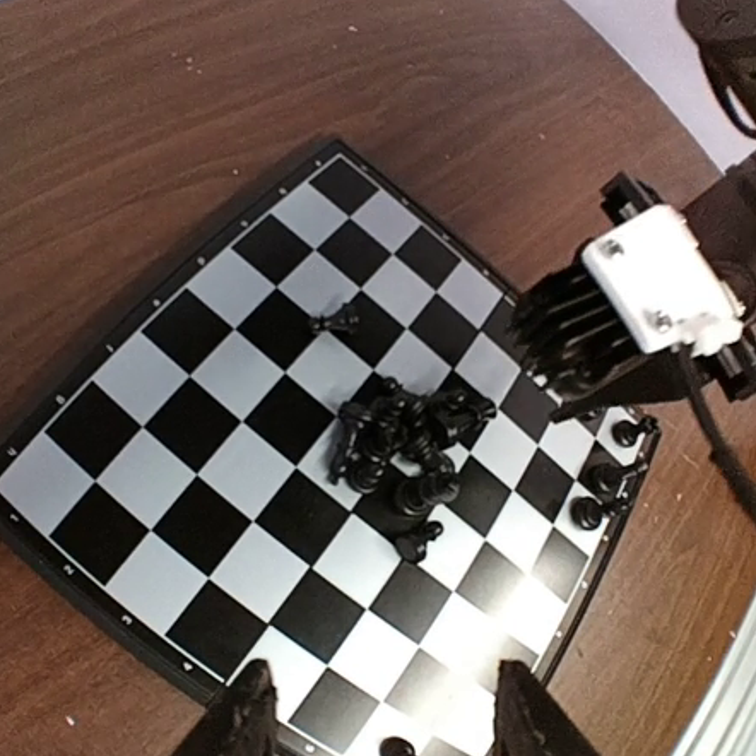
<question>Estimate the straight-line distance from the gripper tips to the black-and-white checkered board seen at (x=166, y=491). In mm, please. Answer in a sentence.</question>
<answer>The gap is 166 mm.</answer>
<question>What distance is the black pawn seen at (x=397, y=753) from the robot's fingertips in mm? Tell me briefly.</question>
<answer>176 mm.</answer>
